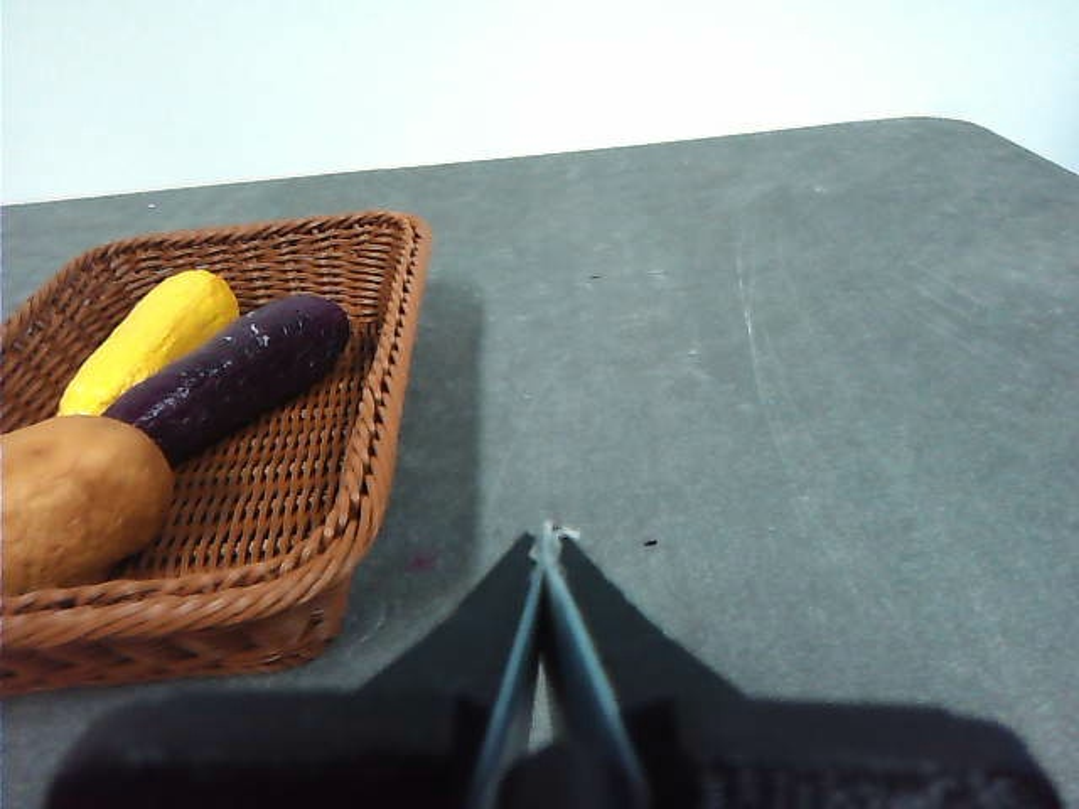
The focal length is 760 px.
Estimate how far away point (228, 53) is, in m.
0.64
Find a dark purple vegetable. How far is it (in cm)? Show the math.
Pixel: (282, 346)
Opposite edges: (210, 341), (257, 414)
Size in pixels = √((257 − 210)² + (414 − 341)²) = 87 px
Physical size ≈ 3.8 cm
Depth = focal length × physical size ÷ size in pixels = 760 × 3.8 ÷ 87 = 33.2 cm
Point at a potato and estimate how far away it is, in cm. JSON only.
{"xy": [88, 484], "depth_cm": 25.2}
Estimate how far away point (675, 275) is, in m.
0.48
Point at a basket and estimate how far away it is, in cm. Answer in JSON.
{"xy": [238, 590], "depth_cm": 20.3}
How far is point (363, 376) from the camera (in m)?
0.39
